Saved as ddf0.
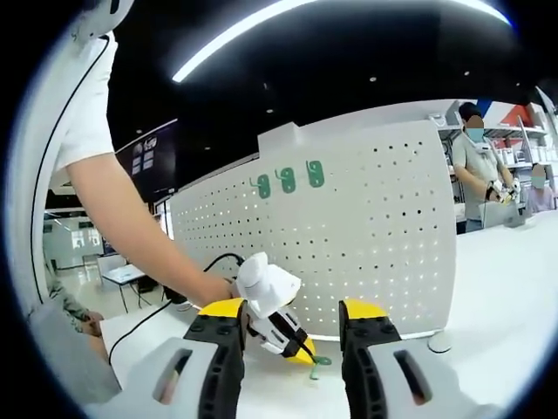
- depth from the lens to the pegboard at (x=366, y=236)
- 0.266 m.
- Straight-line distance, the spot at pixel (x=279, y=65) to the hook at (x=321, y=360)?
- 2.621 m.
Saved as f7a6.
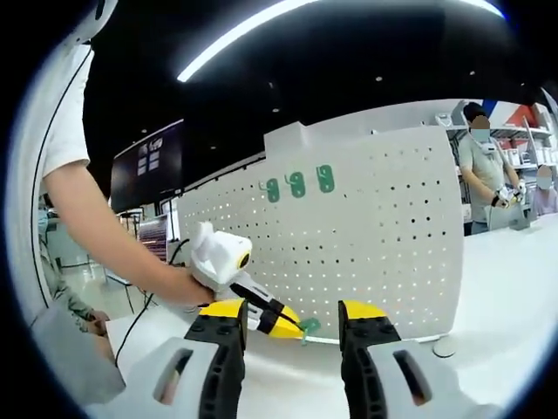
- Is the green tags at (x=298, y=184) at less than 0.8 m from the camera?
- Yes.
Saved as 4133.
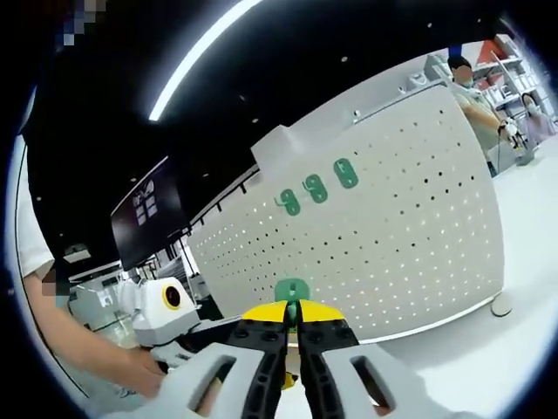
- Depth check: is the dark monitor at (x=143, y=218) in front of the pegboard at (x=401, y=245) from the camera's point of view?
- No.
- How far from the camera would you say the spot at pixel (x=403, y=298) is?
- 0.237 m.
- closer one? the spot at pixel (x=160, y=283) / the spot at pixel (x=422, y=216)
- The spot at pixel (x=160, y=283).
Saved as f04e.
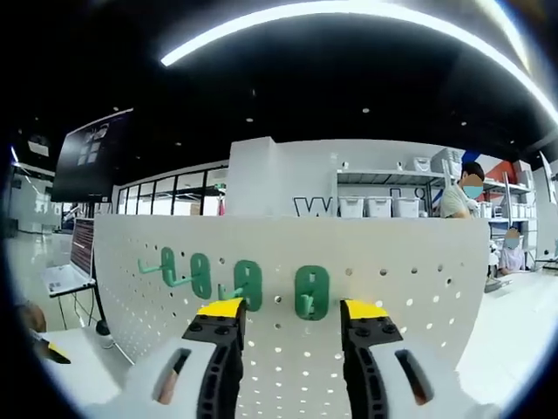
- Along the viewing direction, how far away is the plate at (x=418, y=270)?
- 0.108 m.
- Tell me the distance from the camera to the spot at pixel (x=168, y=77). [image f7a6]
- 1.454 m.
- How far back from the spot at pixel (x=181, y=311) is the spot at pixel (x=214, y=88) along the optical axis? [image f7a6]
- 1.512 m.
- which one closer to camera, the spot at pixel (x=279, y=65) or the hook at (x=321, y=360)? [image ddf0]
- The hook at (x=321, y=360).
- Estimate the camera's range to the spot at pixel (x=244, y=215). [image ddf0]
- 0.370 m.
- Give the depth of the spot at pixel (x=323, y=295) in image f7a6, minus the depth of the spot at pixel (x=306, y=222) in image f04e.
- 0.173 m.
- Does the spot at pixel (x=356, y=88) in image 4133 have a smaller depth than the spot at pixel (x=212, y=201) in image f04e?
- Yes.
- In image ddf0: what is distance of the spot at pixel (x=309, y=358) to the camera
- 0.220 m.
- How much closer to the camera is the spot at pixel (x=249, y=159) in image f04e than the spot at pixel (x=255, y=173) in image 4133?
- 0.938 m.
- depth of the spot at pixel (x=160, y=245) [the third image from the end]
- 0.709 m.
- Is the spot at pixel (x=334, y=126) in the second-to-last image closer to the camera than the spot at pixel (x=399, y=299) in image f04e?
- No.
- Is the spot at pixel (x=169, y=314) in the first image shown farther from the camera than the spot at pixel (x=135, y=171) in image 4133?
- No.
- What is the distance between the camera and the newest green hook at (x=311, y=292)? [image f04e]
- 0.127 m.
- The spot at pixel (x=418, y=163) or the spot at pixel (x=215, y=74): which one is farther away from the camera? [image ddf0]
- The spot at pixel (x=215, y=74).
